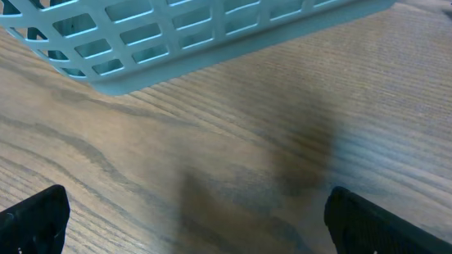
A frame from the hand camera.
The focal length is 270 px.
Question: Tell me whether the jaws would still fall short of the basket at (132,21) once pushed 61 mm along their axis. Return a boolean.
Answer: true

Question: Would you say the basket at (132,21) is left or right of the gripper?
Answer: The answer is left.

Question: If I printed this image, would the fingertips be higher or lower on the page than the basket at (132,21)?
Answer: In the image, the fingertips appear lower than the basket at (132,21).

